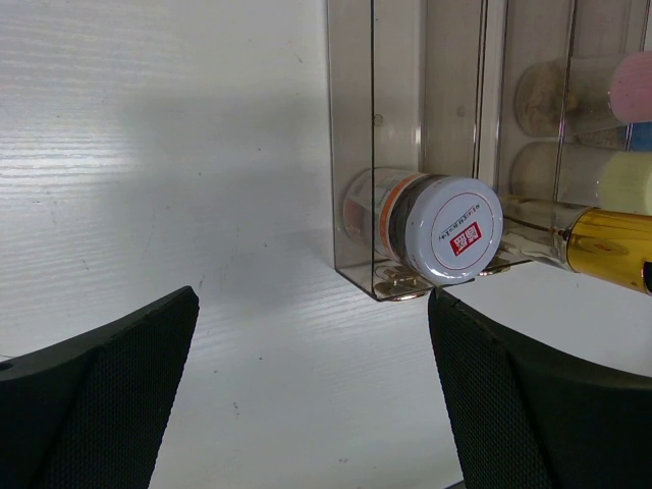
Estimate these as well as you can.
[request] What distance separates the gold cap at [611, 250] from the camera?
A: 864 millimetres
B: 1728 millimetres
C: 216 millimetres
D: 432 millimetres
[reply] C
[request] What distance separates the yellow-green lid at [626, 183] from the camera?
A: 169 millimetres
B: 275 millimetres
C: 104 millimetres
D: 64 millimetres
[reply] B
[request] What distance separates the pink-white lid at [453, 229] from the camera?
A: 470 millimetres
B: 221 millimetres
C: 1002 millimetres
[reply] B
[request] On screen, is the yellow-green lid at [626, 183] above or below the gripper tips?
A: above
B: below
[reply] A
